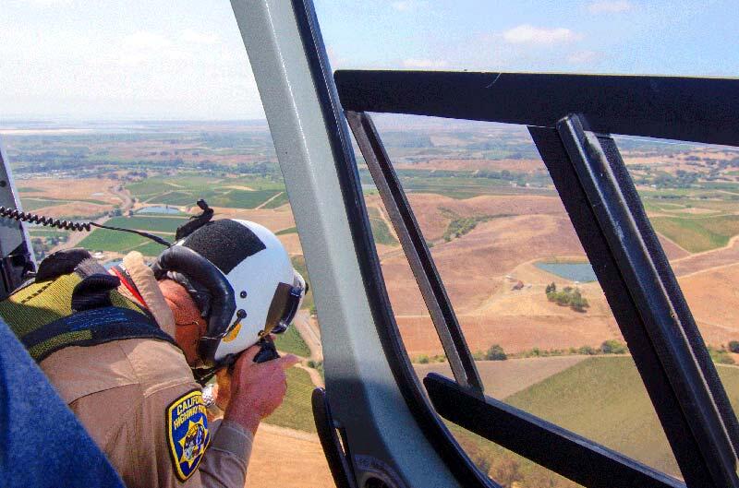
Compute the depth of the white helmet in camera coordinates. (Unit: meters) Roughly is fine. Digits only.
Answer: 1.5
Guess how far the helmet ear cup is from the lens. (Unit: meters) Roughly is fine. Digits only.
Answer: 1.4
What's the white helmet's width, in meters? Roughly is fine. Digits only.
Answer: 0.2
